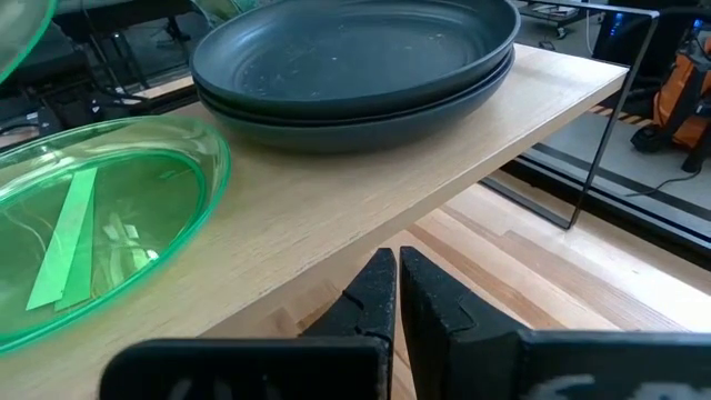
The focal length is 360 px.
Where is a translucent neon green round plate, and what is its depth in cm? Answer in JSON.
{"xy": [112, 187], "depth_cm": 19.5}
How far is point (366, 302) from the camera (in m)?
0.070
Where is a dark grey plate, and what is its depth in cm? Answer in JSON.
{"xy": [309, 59], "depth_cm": 25.6}
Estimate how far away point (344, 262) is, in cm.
15.5
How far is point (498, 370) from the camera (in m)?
0.044
